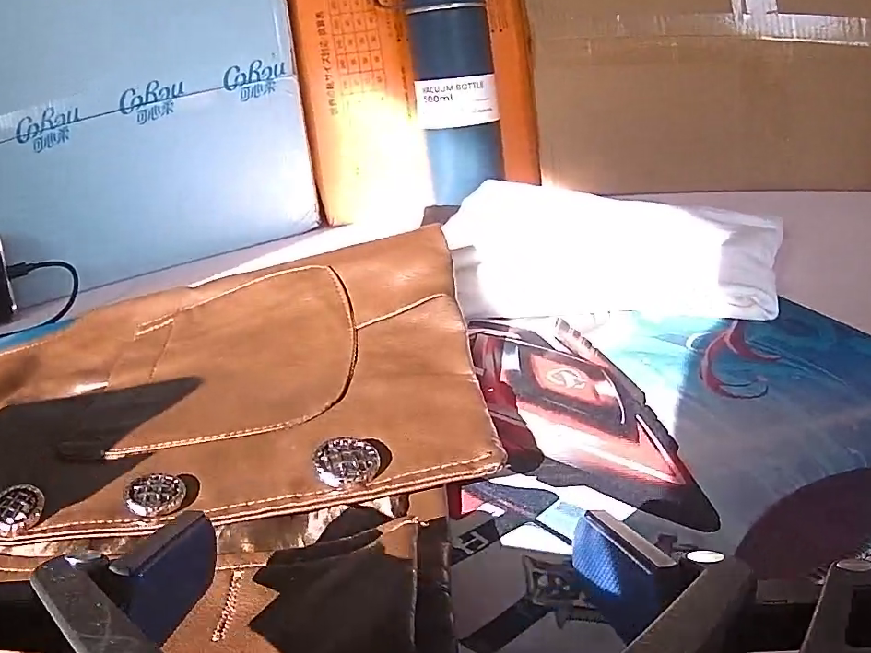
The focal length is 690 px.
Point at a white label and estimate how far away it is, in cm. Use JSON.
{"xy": [456, 102], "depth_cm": 50.9}
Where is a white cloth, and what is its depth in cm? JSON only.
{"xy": [533, 251], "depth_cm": 36.4}
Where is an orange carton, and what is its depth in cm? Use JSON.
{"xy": [354, 61], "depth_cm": 54.5}
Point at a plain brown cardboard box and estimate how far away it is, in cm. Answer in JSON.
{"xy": [651, 89], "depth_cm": 52.7}
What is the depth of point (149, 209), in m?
0.528
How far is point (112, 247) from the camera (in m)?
0.524
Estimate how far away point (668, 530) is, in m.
0.171
